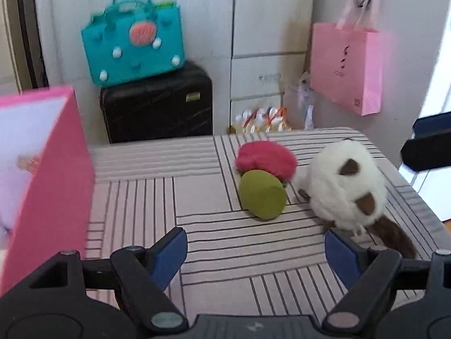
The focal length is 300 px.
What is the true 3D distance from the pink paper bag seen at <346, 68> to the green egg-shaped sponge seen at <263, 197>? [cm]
75.9 centimeters
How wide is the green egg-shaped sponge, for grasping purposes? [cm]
4.8 centimeters
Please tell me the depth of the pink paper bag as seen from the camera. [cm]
89.1 centimeters
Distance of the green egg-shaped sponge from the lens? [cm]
27.1 centimeters
